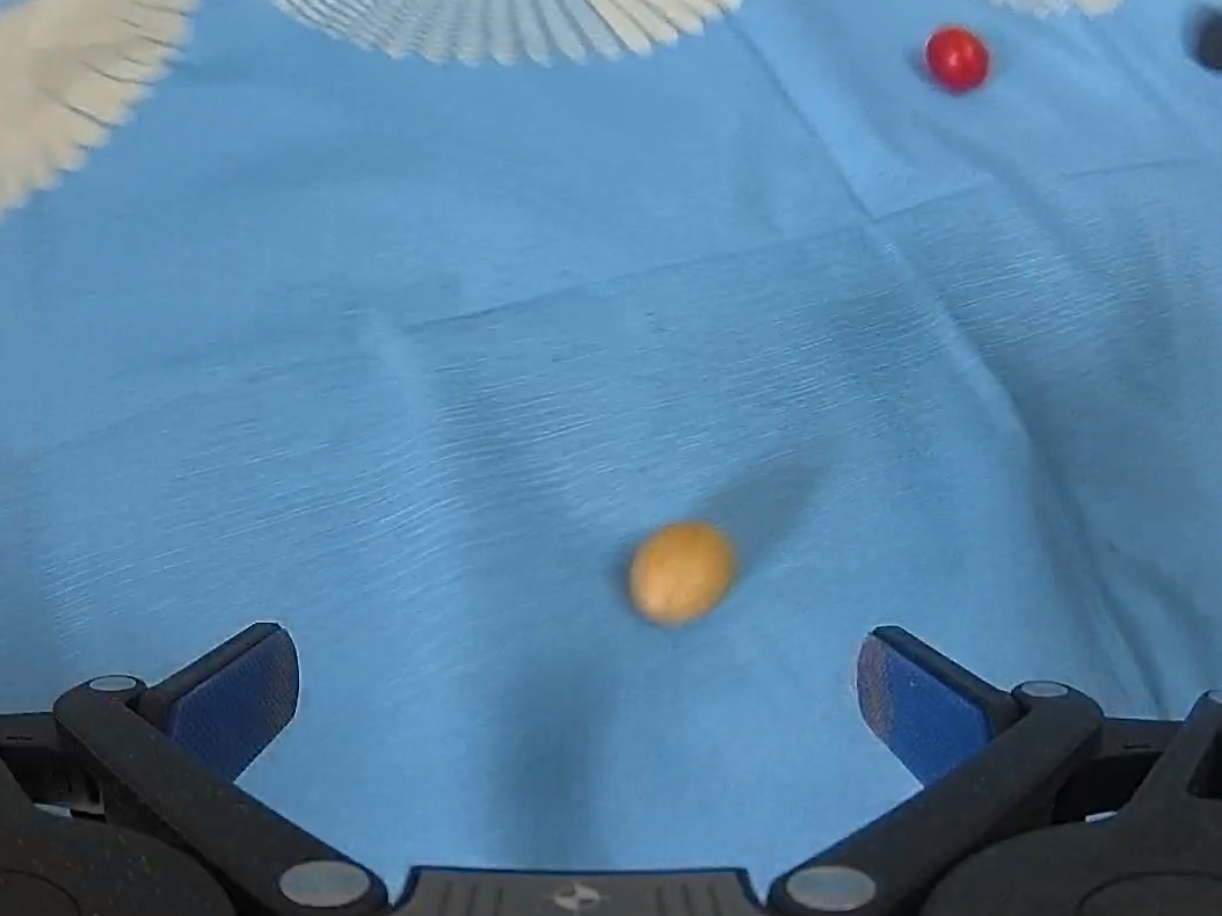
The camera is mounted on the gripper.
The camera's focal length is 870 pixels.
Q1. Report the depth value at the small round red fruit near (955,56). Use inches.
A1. 12.9 inches

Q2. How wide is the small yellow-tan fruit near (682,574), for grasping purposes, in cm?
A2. 3.0 centimetres

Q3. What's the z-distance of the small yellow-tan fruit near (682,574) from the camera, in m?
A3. 0.213 metres

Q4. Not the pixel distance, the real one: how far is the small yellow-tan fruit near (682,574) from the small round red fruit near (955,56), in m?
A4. 0.268 metres

